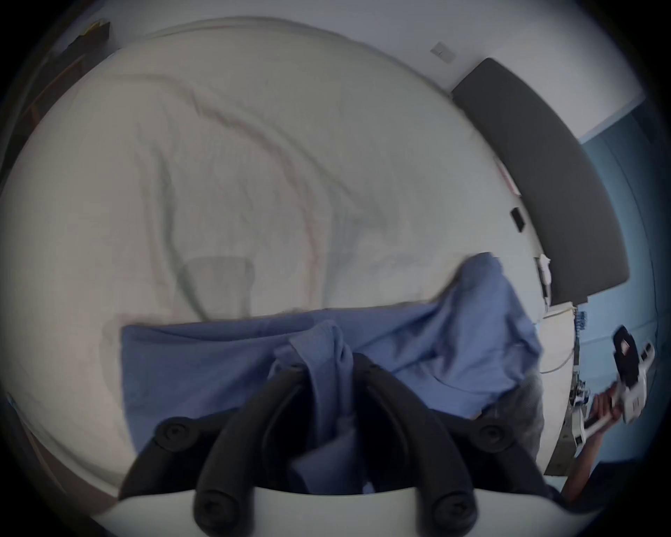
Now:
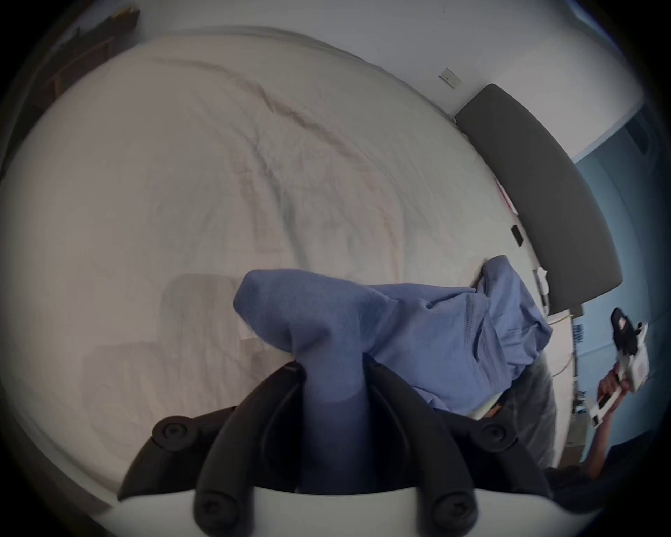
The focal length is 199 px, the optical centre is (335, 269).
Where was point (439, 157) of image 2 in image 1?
[424, 134]
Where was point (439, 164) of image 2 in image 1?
[422, 142]
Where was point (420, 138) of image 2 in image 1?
[401, 113]
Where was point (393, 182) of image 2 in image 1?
[344, 172]
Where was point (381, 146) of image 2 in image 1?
[336, 126]
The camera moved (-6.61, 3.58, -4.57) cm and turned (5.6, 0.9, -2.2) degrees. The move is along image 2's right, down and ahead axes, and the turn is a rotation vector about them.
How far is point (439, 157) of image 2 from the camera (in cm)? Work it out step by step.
Match in image 1: (424, 134)
Lens distortion: too large to triangulate
Depth by eye ≈ 38.3 cm
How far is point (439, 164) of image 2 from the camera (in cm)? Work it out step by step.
Match in image 1: (422, 142)
Lens distortion: too large to triangulate
Depth by eye ≈ 35.9 cm
